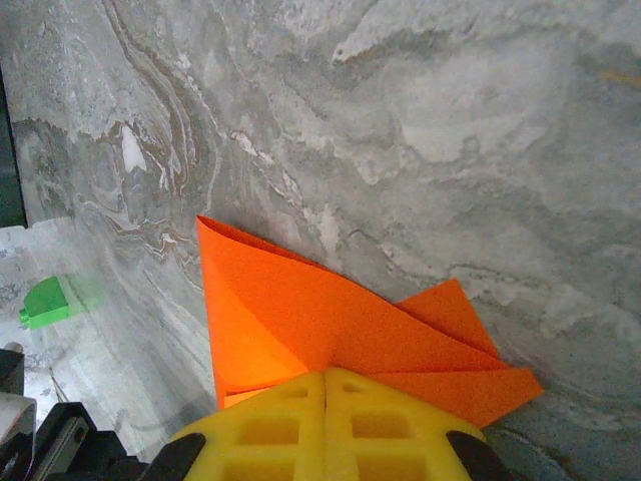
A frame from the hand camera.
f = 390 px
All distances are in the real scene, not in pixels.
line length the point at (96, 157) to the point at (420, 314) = 0.17m.
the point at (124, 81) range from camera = 0.14m.
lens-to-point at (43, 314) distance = 0.33m.
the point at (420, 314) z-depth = 0.07m.
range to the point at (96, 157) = 0.18m.
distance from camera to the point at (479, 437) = 0.06m.
